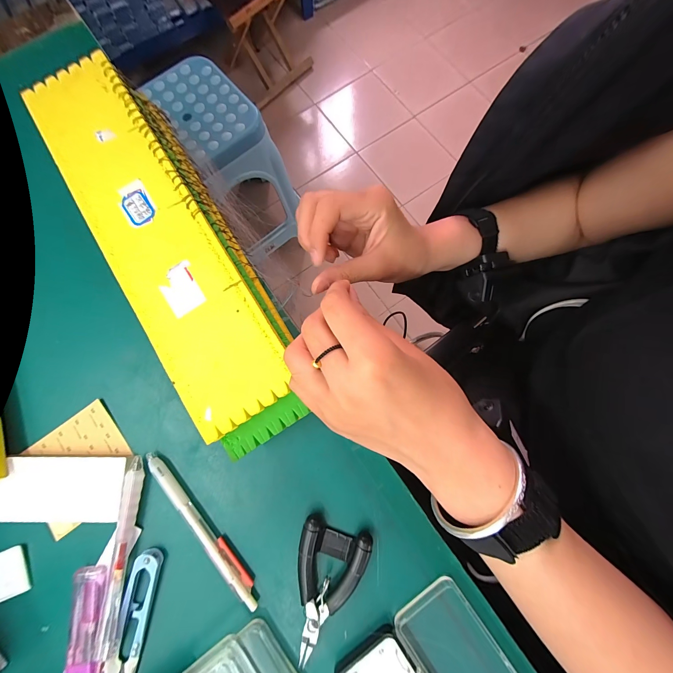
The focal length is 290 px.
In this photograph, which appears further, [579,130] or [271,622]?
[271,622]

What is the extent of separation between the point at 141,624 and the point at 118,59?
1.657 meters

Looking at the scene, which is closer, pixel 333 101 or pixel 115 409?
pixel 115 409

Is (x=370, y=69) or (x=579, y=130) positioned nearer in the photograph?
(x=579, y=130)

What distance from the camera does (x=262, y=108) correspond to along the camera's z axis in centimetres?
120.1

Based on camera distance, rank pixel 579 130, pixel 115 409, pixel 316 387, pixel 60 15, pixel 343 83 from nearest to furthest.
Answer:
pixel 316 387, pixel 579 130, pixel 115 409, pixel 60 15, pixel 343 83

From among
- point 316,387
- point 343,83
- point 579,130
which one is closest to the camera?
point 316,387

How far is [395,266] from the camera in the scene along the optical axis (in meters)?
0.248

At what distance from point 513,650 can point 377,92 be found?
1.741 meters

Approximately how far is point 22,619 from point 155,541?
0.380 feet

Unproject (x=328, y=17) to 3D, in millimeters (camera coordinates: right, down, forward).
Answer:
(-40, -1569, 1414)

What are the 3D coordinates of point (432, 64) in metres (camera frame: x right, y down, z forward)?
(0.451, -1.278, 1.351)

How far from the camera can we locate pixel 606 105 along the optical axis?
0.170 meters

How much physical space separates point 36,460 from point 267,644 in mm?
233

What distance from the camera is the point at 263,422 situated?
0.696 ft

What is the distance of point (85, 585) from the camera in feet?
0.715

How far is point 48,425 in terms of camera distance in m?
0.249

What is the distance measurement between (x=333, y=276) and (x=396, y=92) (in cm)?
152.3

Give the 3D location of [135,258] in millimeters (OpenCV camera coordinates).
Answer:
(-154, -60, 220)

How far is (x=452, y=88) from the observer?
1304 mm

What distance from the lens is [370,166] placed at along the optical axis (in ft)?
4.037

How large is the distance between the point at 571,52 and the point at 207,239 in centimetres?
25.8

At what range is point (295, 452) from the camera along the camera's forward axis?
0.245 metres
